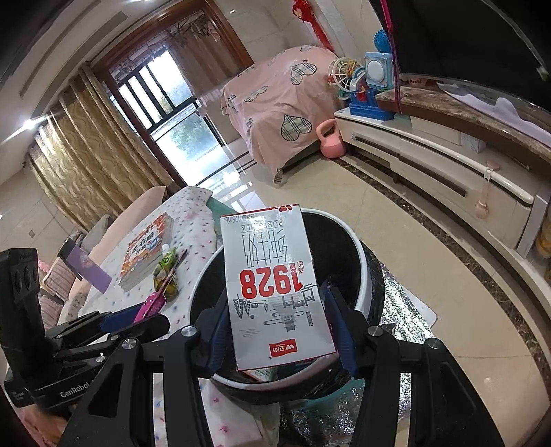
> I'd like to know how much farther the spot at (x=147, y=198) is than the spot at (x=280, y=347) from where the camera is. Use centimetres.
160.1
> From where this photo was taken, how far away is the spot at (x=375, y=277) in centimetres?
16.4
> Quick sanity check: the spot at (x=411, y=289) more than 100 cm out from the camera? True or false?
False.
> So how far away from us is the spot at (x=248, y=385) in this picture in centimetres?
13.0
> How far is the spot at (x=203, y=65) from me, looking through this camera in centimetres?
235.9
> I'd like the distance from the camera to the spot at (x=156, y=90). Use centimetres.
250.6
